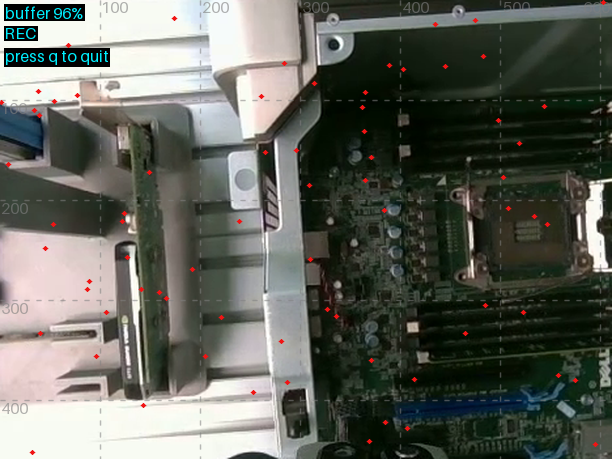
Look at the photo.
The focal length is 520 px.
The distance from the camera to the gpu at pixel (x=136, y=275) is 293 millimeters.
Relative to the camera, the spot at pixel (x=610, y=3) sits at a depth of 203 millimeters.
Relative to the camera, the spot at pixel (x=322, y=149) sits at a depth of 353 millimeters.
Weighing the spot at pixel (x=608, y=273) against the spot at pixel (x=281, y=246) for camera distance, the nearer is the spot at pixel (x=281, y=246).
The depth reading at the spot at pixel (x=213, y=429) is 366 millimeters.
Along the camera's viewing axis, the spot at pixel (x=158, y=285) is 327 millimeters out.
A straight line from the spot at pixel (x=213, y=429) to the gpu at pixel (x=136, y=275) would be 142 millimeters long.
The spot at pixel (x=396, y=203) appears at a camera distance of 349 millimeters.
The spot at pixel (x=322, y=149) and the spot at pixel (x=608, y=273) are 215 millimeters apart.
